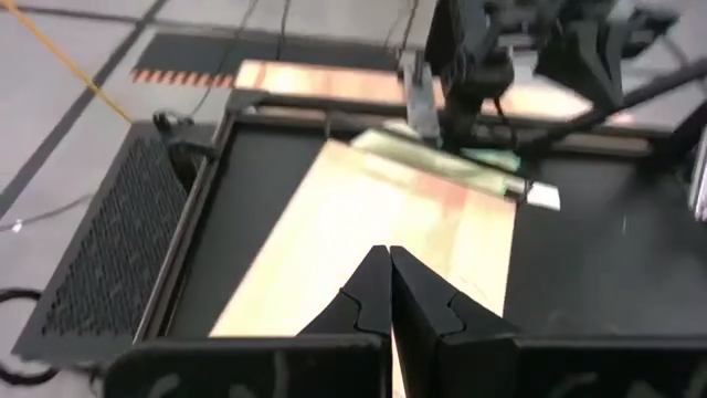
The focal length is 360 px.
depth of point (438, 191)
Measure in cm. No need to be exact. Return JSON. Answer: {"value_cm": 34}
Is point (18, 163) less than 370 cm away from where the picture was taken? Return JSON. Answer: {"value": true}
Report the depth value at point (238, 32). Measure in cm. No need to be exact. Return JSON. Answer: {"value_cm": 220}
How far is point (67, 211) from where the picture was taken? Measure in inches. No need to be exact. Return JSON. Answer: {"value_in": 54}
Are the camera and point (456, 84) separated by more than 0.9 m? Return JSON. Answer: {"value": false}
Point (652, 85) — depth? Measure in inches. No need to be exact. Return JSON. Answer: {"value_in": 20}
